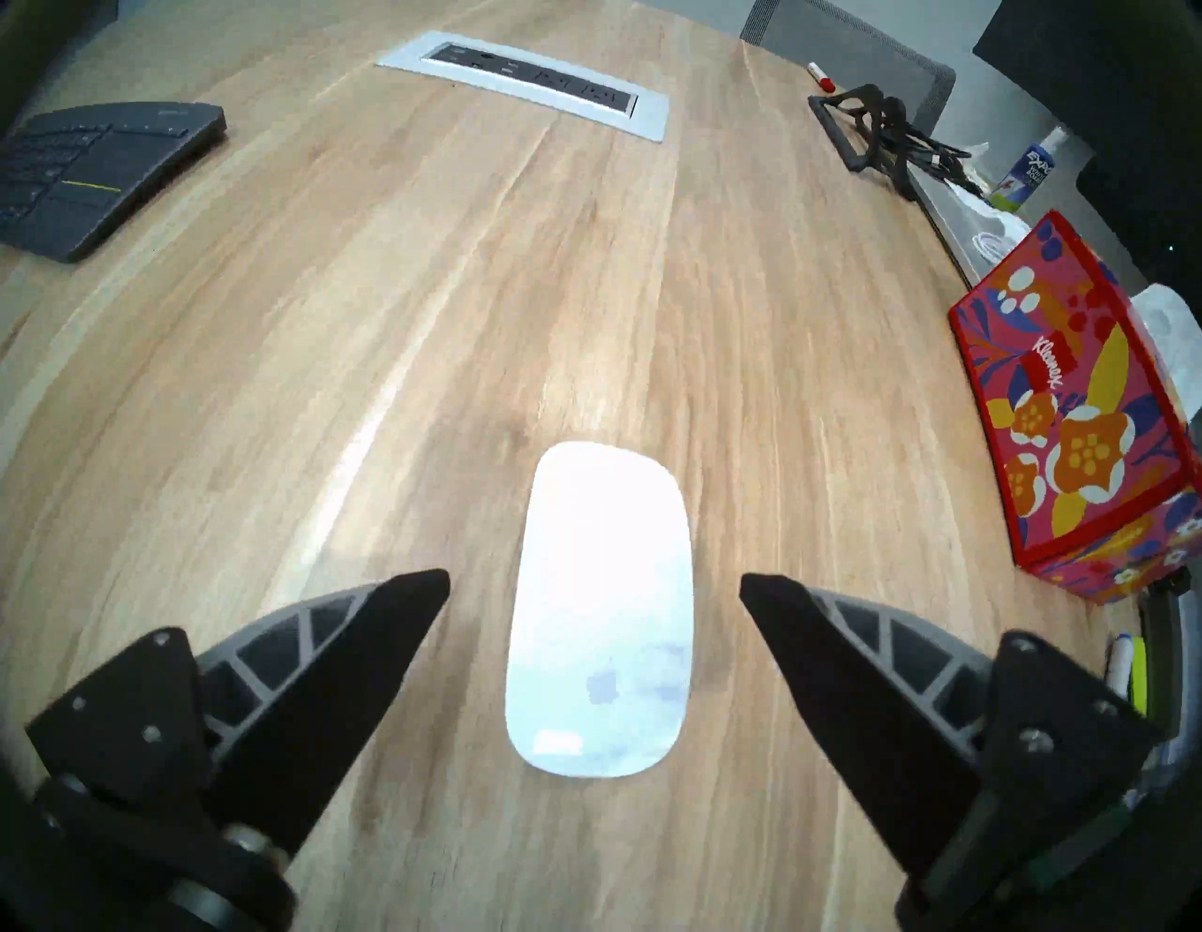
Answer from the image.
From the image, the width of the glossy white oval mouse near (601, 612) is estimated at 0.065 m.
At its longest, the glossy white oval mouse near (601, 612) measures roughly 0.118 m.
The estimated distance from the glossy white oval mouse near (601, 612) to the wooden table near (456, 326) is 0.137 m.
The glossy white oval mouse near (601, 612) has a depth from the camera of 0.155 m.
